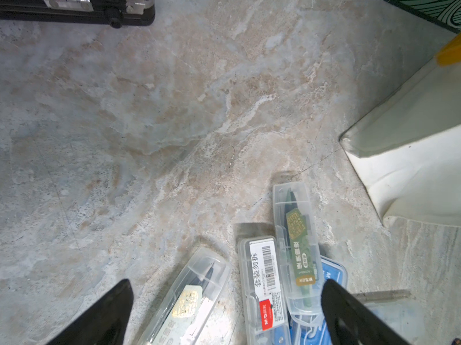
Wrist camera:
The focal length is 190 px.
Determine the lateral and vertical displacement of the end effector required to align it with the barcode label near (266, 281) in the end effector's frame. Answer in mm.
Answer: 40 right, 91 down
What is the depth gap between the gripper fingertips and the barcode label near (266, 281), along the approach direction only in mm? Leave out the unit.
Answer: 69
